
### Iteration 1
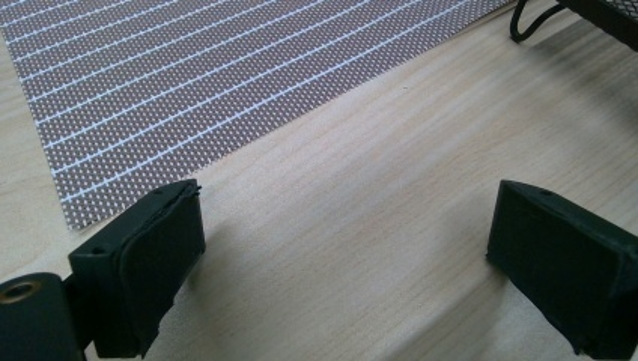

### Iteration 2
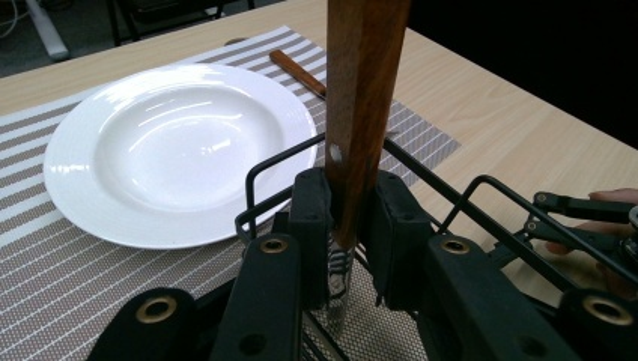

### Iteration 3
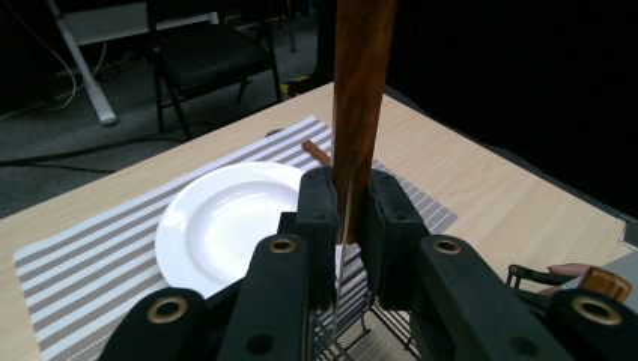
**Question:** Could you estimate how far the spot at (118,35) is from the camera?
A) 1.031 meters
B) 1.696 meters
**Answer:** B

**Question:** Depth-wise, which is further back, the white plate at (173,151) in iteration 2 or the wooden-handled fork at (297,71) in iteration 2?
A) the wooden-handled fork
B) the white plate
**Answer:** A

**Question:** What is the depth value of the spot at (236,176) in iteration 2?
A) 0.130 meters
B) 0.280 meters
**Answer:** B

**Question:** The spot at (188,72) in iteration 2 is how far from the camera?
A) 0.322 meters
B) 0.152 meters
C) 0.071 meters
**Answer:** A

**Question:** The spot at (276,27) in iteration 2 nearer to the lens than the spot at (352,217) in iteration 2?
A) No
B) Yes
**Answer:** A

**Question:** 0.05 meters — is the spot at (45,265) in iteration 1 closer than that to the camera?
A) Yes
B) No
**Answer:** B

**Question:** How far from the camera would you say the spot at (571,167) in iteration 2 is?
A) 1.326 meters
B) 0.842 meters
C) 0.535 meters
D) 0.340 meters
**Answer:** D

